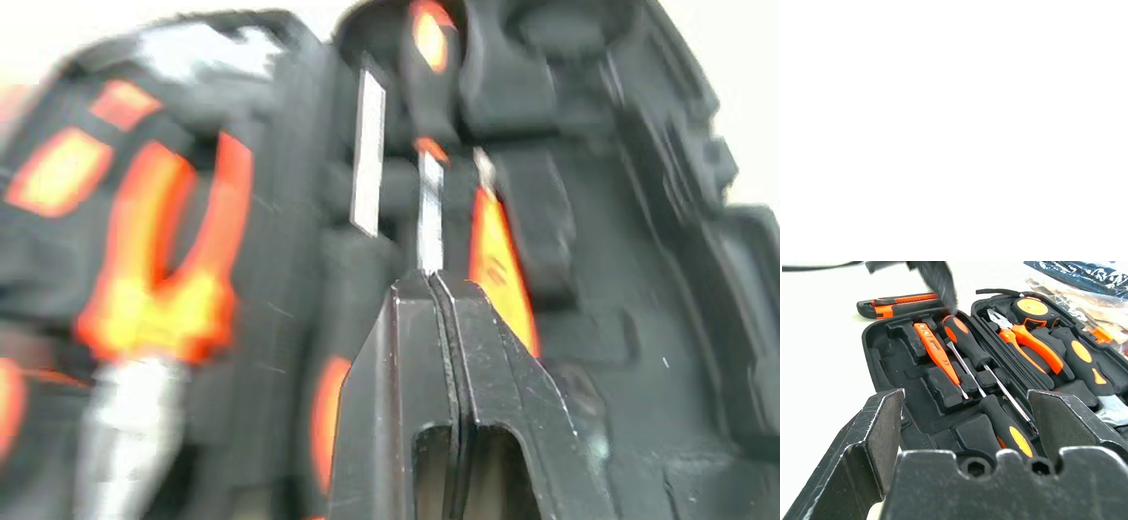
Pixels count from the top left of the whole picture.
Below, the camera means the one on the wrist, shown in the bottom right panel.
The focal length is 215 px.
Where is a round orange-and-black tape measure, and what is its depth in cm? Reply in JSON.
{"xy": [1032, 308], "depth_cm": 31.4}
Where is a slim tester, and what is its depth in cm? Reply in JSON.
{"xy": [939, 352], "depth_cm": 24.5}
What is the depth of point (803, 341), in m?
0.263
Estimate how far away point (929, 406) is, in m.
0.222
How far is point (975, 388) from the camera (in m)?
0.222
